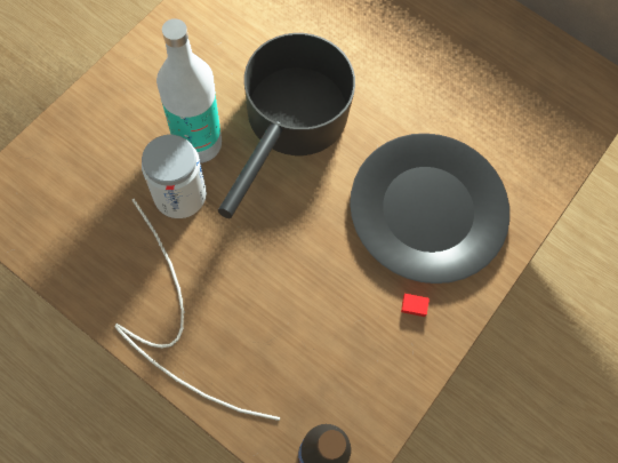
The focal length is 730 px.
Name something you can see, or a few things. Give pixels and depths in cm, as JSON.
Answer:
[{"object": "pot", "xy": [293, 97], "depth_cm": 120.1}, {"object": "jar", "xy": [174, 176], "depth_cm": 100.0}, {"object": "bottle", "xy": [189, 93], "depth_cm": 97.1}, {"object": "plate", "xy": [430, 208], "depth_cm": 114.5}]

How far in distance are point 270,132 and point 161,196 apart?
18.2 centimetres

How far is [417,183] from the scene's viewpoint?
3.803ft

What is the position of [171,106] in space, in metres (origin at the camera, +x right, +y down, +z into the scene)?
(-0.186, -0.169, 0.998)

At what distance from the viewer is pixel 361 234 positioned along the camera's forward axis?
111.1 cm

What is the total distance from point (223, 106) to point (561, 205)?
1.867 feet

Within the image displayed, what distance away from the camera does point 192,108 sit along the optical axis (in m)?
0.996

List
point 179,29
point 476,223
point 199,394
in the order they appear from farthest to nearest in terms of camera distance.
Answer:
point 476,223, point 199,394, point 179,29

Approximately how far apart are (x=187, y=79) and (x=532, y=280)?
4.412 feet

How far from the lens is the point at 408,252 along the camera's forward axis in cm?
111.6

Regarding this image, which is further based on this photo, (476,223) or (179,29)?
(476,223)

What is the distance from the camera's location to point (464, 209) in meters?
1.147

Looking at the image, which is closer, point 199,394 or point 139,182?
point 199,394

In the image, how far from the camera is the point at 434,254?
1.119 m

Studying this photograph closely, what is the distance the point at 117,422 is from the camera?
1.828 meters

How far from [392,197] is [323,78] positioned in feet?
0.780

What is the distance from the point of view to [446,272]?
110.0 cm

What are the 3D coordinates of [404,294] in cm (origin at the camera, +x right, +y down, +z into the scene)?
(14.3, 9.3, 108.5)
